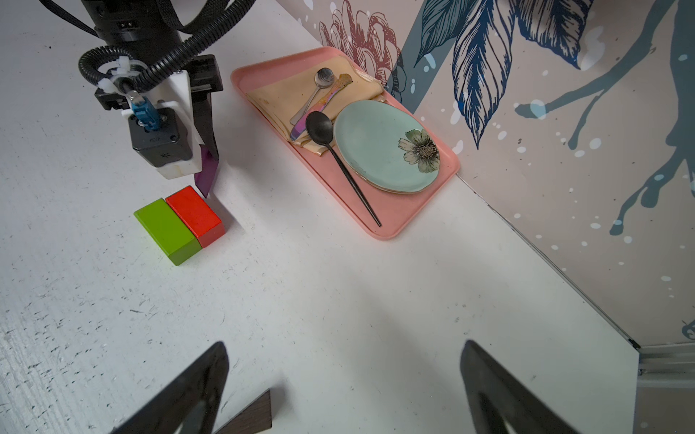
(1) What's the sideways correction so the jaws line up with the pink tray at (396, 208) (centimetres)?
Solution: right 7.7 cm
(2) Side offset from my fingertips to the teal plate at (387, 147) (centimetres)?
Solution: right 7.1 cm
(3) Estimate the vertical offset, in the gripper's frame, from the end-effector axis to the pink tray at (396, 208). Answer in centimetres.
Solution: down 7.7 cm
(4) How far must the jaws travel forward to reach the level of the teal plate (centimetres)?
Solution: 38.1 cm
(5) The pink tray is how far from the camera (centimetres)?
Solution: 38.5 cm
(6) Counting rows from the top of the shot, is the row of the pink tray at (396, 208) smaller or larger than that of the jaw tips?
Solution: smaller
